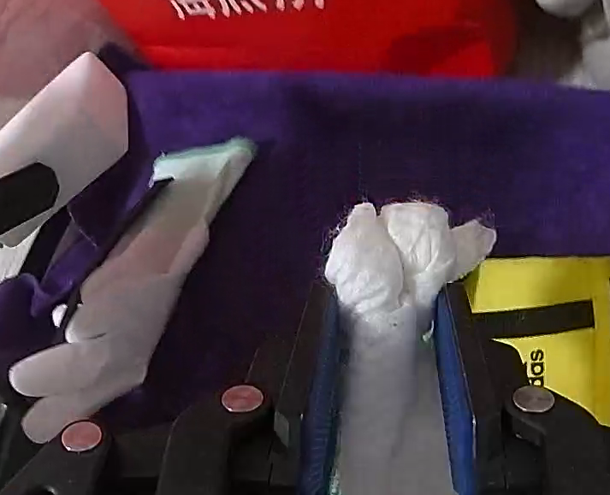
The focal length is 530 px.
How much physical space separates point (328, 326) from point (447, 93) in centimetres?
15.6

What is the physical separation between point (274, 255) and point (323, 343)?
164mm

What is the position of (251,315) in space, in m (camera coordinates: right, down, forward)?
(-0.026, 0.033, 0.249)

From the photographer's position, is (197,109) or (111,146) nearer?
(111,146)

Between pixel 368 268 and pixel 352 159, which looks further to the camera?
pixel 352 159

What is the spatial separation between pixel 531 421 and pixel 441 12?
0.176 metres

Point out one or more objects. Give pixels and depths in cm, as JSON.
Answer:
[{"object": "white crumpled cloth", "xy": [390, 318], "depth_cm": 11.5}]

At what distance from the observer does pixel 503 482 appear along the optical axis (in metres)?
0.064

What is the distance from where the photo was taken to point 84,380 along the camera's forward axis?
22.0 centimetres

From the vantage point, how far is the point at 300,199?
0.265m

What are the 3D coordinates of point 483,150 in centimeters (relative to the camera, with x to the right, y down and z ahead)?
(8.0, -4.2, 22.3)

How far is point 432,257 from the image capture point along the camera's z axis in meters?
0.118

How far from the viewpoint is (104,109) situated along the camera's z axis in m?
0.197

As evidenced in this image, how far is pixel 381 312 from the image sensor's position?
114mm

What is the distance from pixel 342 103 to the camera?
0.824 ft

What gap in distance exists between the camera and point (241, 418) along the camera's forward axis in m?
0.076

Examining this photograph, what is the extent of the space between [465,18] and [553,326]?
0.418 feet
